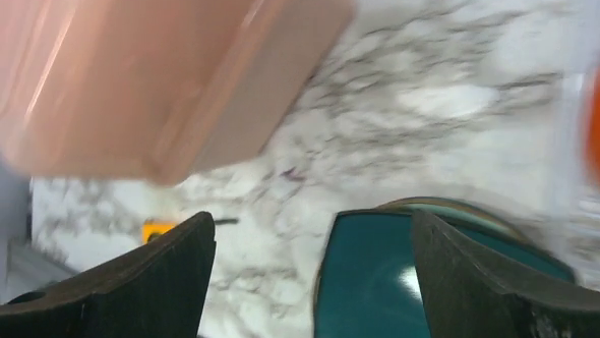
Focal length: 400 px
I need the teal square plate at 407,306 at the big pink plastic tub at 152,32. Do I move it left or right in the picture? Format: JSON
Answer:
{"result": "left"}
is the teal square plate at 407,306 down or up from the big pink plastic tub at 152,32 in the photo? one word answer
Format: JSON
Answer:
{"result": "down"}
Say the robot moves its gripper 70 millimeters forward in the direction it's pointing. Would the fingertips end up short of where they'd be level with the teal square plate at 407,306? Format: JSON
Answer:
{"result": false}
